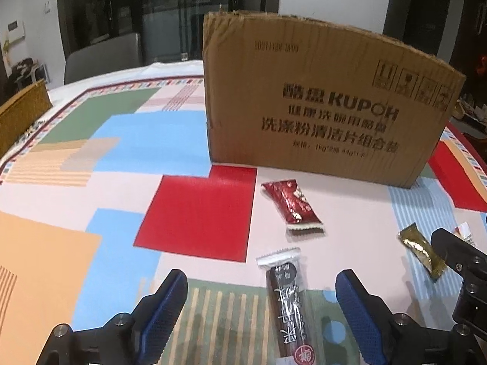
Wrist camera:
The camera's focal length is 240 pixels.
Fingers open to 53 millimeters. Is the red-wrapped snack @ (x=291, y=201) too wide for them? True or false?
False
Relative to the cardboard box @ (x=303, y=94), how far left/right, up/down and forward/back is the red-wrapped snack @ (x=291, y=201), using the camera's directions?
Left 10 millimeters, down 85 millimeters, forward 21 millimeters
